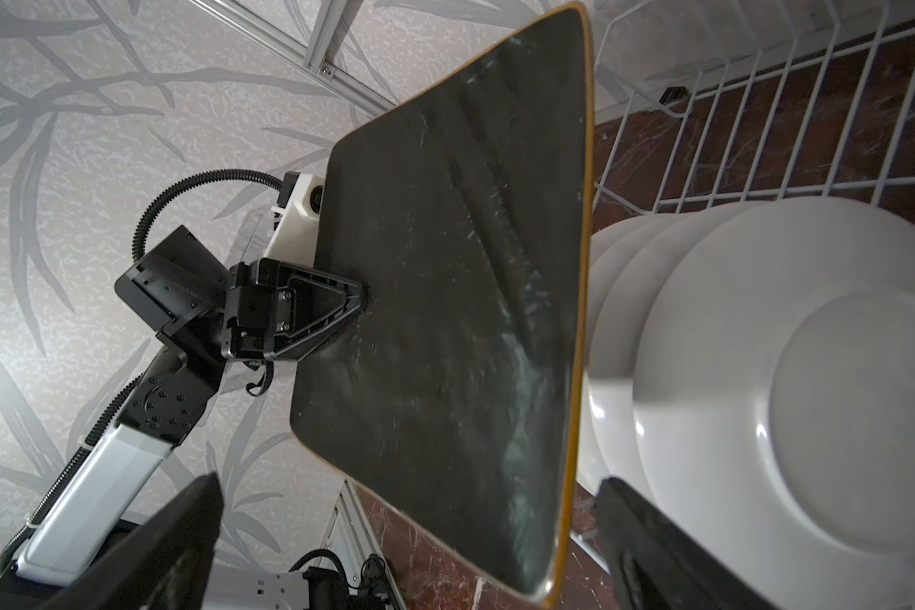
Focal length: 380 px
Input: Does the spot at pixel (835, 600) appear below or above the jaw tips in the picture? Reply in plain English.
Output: In the picture, the spot at pixel (835, 600) is below the jaw tips.
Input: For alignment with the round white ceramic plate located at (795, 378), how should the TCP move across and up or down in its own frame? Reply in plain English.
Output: Aligning the claw with the round white ceramic plate located at (795, 378) in the gripper's frame takes 173 mm right and 23 mm down.
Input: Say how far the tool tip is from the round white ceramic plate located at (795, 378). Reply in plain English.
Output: The Euclidean distance from the gripper fingertips to the round white ceramic plate located at (795, 378) is 187 mm.
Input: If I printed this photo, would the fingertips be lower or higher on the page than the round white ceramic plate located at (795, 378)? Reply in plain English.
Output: The fingertips are lower in the photo.
